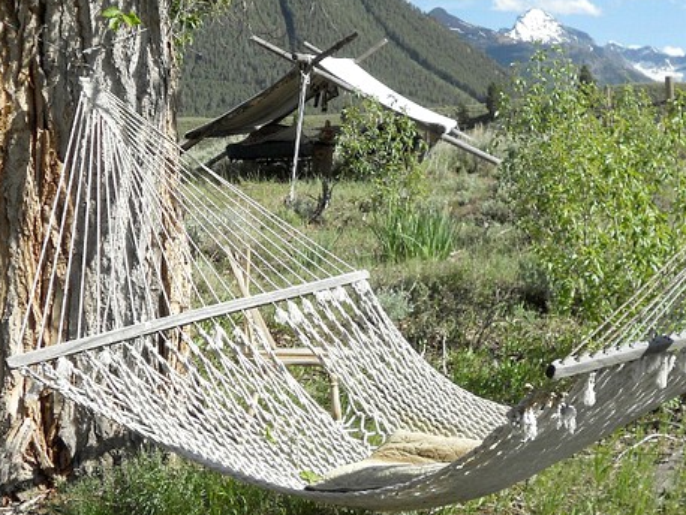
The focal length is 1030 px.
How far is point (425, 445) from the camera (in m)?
2.60
